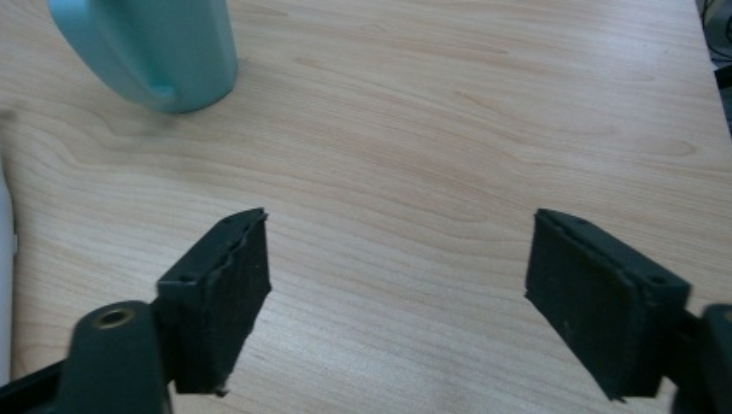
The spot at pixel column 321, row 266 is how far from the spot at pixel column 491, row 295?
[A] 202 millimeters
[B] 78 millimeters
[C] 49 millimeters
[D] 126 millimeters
B
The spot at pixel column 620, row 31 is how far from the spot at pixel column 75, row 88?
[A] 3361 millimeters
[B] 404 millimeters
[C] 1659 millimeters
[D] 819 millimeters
B
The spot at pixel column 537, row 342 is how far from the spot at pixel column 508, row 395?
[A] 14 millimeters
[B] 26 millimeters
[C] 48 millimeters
B
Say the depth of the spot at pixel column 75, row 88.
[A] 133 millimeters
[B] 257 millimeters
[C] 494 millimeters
B
